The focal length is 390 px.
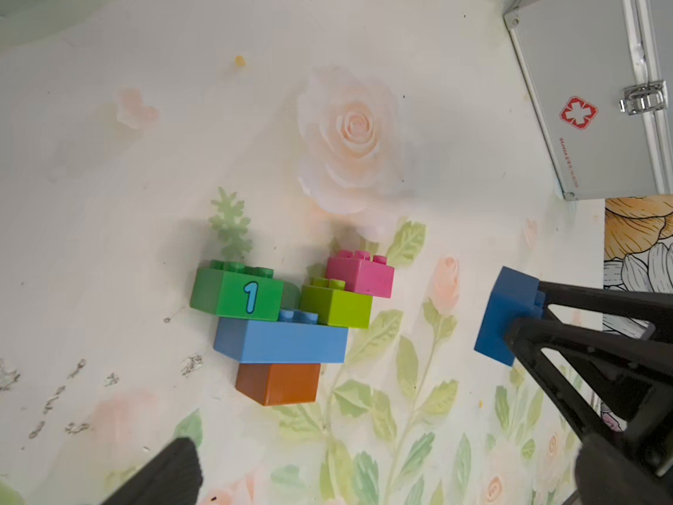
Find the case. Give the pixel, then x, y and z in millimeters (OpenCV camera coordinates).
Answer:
[589, 49], at (262, -197, 369)

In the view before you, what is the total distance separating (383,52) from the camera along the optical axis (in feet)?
0.96

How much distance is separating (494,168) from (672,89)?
189 millimetres

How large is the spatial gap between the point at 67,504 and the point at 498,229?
1.235ft

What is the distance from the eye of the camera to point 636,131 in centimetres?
39.2

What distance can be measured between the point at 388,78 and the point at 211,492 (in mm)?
274

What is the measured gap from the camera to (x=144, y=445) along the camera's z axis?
20.3 centimetres

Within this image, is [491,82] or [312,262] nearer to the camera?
[312,262]

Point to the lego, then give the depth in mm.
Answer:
[279,339], 207 mm

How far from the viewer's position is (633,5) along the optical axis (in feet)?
1.05

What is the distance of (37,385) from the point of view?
179mm

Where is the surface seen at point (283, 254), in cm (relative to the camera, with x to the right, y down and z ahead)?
(-3.0, 0.1, 24.5)

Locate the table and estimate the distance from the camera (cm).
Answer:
[24,172], 17.4 cm

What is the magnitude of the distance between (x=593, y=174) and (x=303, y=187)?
0.41 metres

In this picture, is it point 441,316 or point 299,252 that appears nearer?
point 299,252

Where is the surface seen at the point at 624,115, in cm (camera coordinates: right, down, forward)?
(31.8, -14.2, 38.9)

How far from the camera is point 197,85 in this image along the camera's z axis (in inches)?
8.37

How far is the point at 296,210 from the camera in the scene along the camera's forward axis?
0.25 meters

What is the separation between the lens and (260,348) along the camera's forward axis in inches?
7.94

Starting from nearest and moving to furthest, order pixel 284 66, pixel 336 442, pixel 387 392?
pixel 284 66, pixel 336 442, pixel 387 392
